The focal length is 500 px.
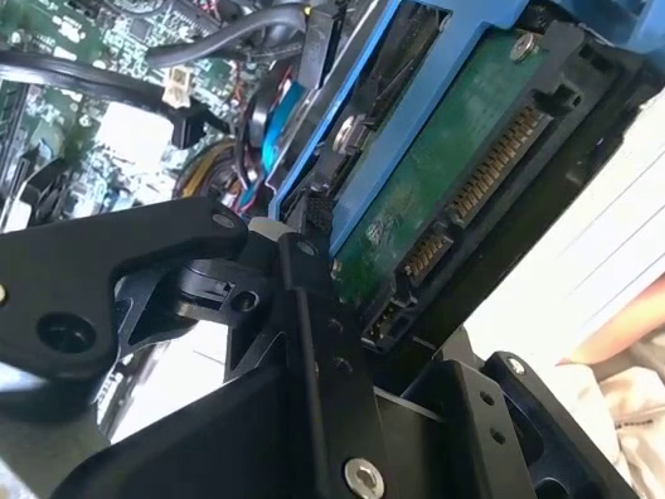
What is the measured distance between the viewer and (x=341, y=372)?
7.9 centimetres

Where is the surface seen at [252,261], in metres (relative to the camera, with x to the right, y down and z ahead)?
(-0.017, 0.003, 0.107)

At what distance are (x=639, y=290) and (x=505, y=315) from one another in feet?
0.41

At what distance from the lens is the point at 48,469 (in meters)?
0.06

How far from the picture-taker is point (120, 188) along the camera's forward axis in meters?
0.38

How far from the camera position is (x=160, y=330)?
0.321 feet

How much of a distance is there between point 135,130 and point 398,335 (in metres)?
0.31

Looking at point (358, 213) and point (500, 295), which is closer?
point (358, 213)

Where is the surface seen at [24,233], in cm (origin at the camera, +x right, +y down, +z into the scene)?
(-4.6, -0.2, 7.4)

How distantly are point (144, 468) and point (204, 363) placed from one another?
231mm

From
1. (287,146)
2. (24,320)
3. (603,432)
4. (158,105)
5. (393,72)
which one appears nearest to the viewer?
(24,320)

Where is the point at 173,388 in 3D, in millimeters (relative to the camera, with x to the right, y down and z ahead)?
(-93, 82, 289)

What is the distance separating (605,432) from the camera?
1.938 feet

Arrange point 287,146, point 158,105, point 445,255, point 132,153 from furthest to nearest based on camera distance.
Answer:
point 132,153 → point 287,146 → point 158,105 → point 445,255

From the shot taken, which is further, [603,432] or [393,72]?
[603,432]

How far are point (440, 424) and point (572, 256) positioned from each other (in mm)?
401

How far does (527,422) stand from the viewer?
0.346ft

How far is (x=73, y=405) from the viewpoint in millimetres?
63

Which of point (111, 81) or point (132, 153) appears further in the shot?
point (132, 153)

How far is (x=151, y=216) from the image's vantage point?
0.09 meters

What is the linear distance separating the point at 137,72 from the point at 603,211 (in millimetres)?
380

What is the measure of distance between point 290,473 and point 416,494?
21 mm

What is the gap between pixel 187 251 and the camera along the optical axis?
9.3 centimetres
